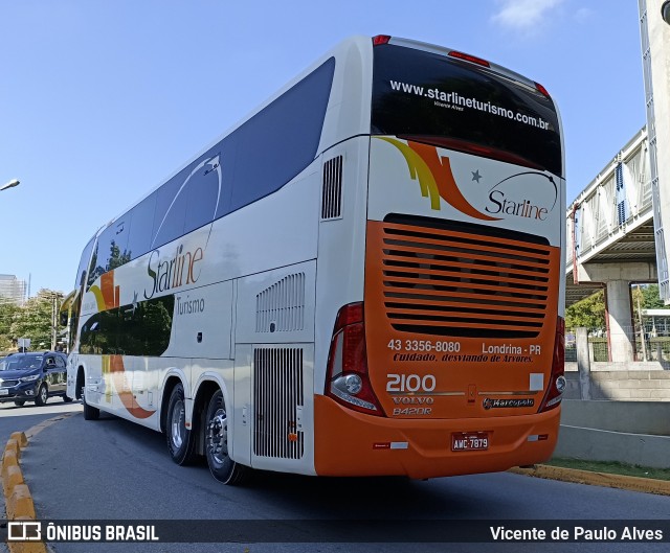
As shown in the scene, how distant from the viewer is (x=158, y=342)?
9.64 meters

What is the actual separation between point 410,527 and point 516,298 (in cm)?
230

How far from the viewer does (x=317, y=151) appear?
5906mm

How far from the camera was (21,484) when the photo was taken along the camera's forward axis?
6.41 metres

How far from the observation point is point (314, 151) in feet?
19.6

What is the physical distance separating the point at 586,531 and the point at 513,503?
3.78ft

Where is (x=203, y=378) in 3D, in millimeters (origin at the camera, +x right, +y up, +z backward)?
(-1572, -1227, -7715)

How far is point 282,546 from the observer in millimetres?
5137

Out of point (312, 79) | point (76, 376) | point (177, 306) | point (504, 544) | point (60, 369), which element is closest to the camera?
point (504, 544)

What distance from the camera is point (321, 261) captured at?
5.54m

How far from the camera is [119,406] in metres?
11.6

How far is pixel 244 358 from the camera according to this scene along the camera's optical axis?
21.8ft

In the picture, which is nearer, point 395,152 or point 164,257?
point 395,152

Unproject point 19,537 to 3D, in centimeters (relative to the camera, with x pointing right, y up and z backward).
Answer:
(-245, -203, -501)

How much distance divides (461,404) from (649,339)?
65.9ft

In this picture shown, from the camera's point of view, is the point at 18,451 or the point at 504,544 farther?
the point at 18,451

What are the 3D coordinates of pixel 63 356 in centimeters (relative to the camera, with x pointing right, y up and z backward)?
(-1074, -319, -2550)

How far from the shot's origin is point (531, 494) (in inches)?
287

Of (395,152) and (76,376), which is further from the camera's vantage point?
(76,376)

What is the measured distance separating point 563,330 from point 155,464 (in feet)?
18.9

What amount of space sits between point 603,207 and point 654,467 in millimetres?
16803

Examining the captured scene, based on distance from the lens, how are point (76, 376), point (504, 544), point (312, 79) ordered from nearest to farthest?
point (504, 544)
point (312, 79)
point (76, 376)

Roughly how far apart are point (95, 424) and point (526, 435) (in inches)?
429
